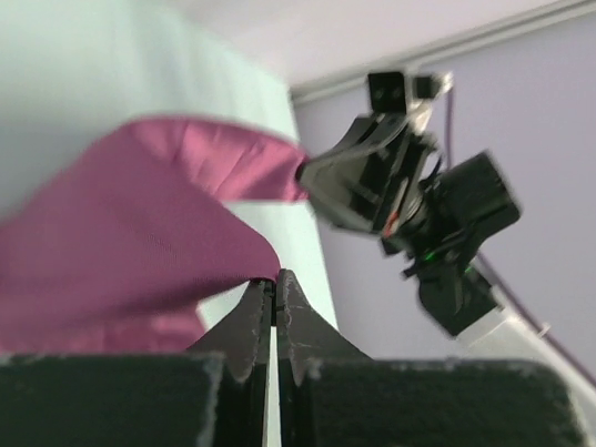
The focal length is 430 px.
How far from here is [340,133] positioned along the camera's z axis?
847 mm

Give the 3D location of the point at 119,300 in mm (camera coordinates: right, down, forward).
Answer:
(-77, 33, 184)

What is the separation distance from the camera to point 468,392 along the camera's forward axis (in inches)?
1.31

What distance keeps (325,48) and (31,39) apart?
0.465 meters

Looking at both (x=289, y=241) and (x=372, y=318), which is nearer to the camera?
(x=289, y=241)

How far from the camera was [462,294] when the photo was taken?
41.4 centimetres

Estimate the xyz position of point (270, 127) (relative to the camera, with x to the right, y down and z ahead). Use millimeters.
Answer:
(-44, -150, 675)

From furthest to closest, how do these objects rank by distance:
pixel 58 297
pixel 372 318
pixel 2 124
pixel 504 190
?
1. pixel 372 318
2. pixel 504 190
3. pixel 2 124
4. pixel 58 297

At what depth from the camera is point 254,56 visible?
2.068 feet

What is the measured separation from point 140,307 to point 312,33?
1.695 feet

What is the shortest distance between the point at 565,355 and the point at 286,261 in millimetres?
352

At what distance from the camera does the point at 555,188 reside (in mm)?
743

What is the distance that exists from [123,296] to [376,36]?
603 mm

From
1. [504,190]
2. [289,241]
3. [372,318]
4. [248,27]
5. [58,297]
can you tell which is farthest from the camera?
[372,318]

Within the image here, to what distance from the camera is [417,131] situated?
0.378 metres

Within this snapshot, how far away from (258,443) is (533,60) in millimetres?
836

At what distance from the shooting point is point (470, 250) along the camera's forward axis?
401mm

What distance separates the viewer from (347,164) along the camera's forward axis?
33.4 centimetres

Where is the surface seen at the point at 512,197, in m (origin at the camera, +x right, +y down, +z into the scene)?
(0.187, -0.022, 0.385)

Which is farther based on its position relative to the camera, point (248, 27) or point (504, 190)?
point (248, 27)

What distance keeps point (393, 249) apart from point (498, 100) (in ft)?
1.551

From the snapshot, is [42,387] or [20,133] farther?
[20,133]

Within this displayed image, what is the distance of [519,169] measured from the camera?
0.754 metres
